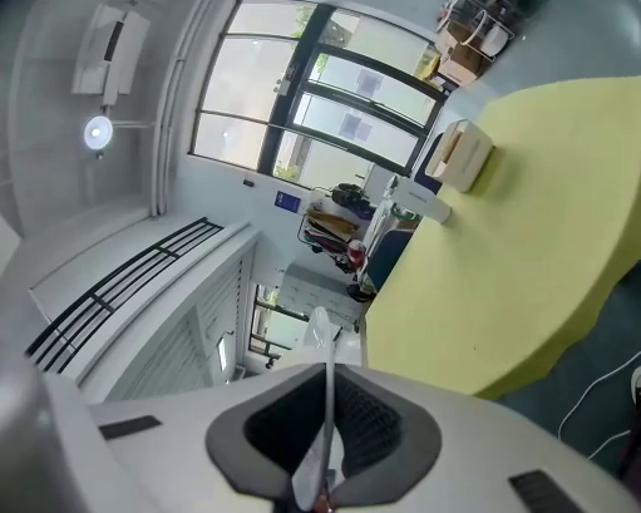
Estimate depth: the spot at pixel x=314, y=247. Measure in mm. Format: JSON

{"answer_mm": 3498}

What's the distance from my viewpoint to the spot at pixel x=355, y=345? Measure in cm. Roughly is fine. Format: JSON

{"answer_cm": 342}

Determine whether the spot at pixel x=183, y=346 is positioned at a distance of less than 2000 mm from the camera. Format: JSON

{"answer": false}

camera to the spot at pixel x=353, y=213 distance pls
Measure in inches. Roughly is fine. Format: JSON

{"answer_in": 123}

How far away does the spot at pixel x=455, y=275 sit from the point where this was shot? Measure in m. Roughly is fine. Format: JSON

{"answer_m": 0.46}

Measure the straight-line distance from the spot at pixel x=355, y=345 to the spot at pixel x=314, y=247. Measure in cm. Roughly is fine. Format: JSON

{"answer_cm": 207}

